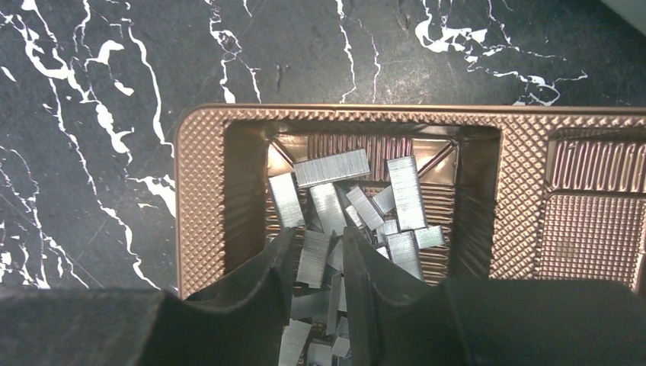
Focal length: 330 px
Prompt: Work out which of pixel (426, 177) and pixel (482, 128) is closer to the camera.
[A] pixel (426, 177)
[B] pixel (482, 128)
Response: B

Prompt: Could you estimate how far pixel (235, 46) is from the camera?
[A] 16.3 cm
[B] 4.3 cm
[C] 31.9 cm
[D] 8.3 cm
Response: A

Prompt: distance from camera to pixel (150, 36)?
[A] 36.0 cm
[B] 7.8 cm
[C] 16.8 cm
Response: C

